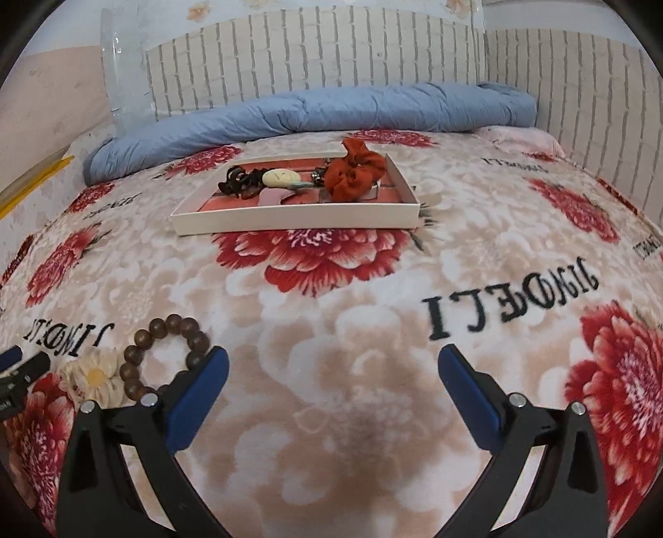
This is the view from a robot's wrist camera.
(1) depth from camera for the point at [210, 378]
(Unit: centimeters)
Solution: Approx. 8.9 centimeters
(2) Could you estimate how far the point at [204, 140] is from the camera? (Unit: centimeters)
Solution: Approx. 71.9 centimeters
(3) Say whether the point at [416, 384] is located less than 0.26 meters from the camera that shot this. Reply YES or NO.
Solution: YES
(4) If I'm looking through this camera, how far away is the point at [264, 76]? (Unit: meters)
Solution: Approx. 0.928 meters
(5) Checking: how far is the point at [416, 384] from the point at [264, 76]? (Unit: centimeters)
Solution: Approx. 133.2 centimeters
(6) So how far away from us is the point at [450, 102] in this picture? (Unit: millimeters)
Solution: Approx. 716 millimeters
